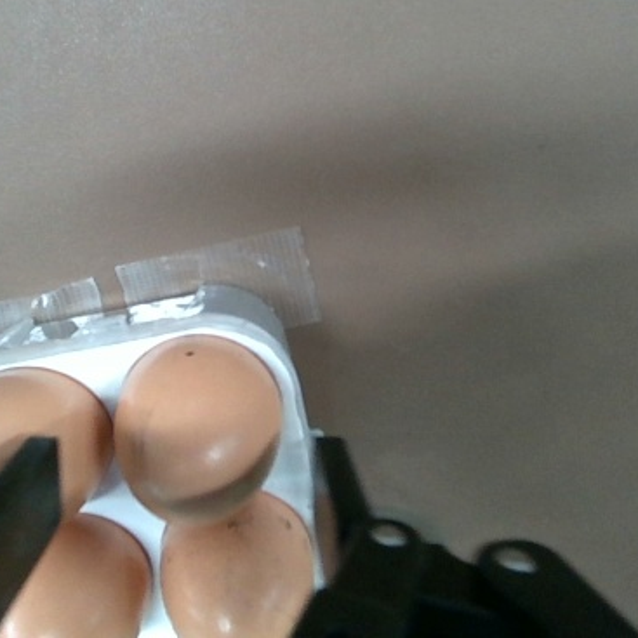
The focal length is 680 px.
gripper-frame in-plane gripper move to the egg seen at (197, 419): right: 0.3 centimeters and up: 1.5 centimeters
